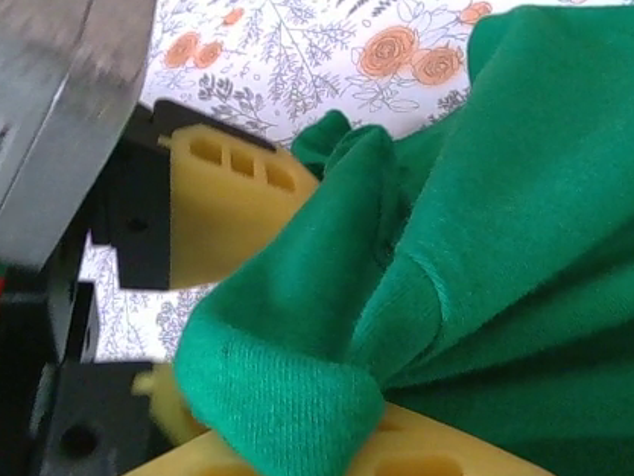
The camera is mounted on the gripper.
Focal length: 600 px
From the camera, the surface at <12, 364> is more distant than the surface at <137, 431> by 2.0 cm.
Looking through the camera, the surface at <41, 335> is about 12.1 cm away.
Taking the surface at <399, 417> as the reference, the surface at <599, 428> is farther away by 8.5 cm.
